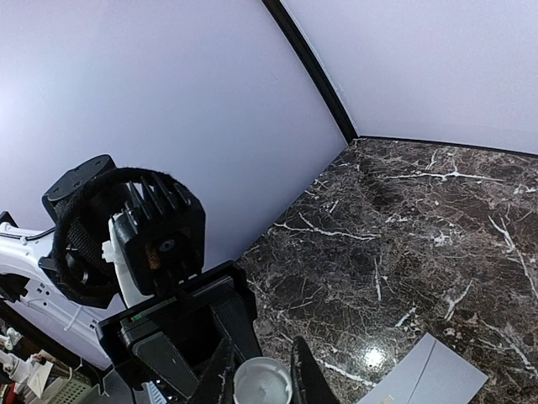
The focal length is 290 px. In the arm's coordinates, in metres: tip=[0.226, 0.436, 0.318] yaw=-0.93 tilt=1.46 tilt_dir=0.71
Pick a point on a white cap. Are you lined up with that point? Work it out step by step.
White cap: pixel (262, 380)
Where the gripper would land, going straight down: below the picture
Gap right in the picture: about 0.010 m
Gap up in the picture: about -0.020 m (measured in the arm's xy plane; from this camera angle, the point appears above the landing spot)
Picture right, in the arm's axes = (cos(yaw), sin(yaw)) = (cos(-0.93), sin(-0.93)) = (0.598, -0.802)
Picture up, in the arm's axes = (-sin(yaw), cos(yaw)) = (0.802, 0.598)
Move = gap right * picture right + gap up * picture up = 0.010 * (0.598, -0.802) + (-0.020) * (0.802, 0.598) = (-0.010, -0.020) m
Goal = tip + move = (0.226, 0.436) + (-0.010, -0.020) = (0.216, 0.416) m
Length of the move = sqrt((-0.010)^2 + (-0.020)^2) = 0.022 m
Lined up (within 0.02 m)? 0.022 >= 0.02, so no
